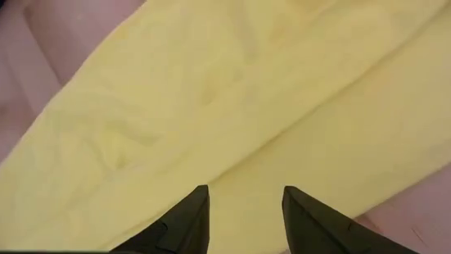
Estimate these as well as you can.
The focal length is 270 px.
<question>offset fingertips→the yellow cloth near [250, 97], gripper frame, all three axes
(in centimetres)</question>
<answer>Right by 1.0 centimetres, up by 2.2 centimetres, forward by 10.4 centimetres</answer>
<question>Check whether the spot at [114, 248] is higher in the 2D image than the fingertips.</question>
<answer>No</answer>
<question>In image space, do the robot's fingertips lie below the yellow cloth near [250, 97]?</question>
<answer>Yes</answer>
